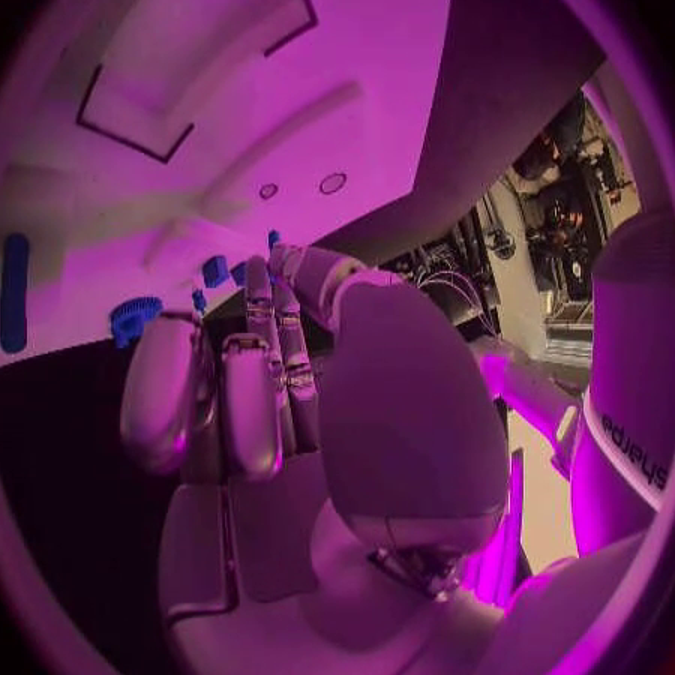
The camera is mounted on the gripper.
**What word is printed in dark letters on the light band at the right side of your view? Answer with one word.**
sharpa

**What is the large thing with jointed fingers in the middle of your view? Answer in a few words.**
a robotic hand

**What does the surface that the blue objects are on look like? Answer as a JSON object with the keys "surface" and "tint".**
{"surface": "pale, smooth surface", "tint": "purple"}

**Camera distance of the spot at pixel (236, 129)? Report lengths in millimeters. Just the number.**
69

